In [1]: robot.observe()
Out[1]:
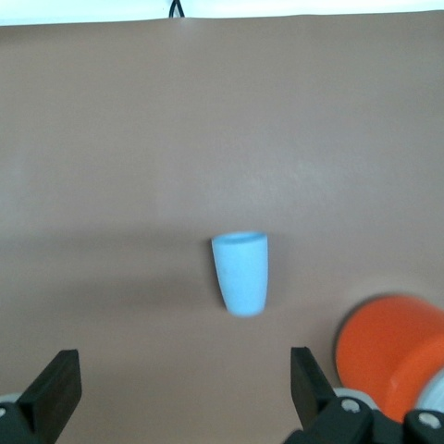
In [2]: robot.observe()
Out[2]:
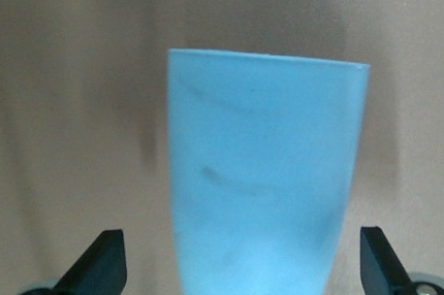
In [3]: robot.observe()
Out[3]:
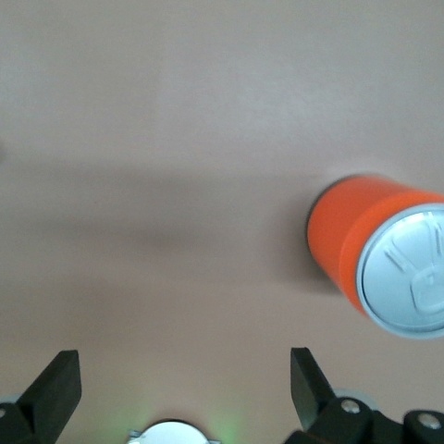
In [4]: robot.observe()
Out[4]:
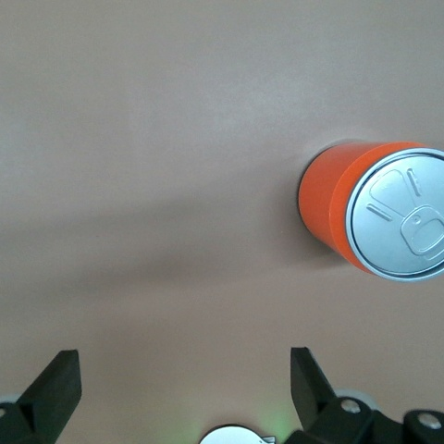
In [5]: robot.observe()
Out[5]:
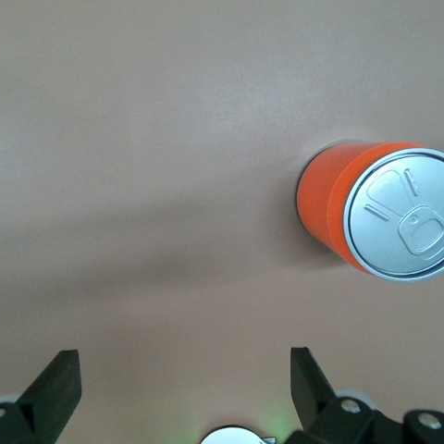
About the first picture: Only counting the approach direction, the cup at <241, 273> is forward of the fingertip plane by 12.2 inches.
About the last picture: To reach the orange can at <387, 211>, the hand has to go right.
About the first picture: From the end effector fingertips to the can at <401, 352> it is 13.0 inches.
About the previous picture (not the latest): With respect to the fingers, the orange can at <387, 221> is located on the right.
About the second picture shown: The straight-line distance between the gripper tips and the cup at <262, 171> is 1.4 inches.
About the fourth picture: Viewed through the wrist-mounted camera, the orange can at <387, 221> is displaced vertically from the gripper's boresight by 1.2 inches up.
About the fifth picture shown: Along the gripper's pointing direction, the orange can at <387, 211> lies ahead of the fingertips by 10.6 inches.
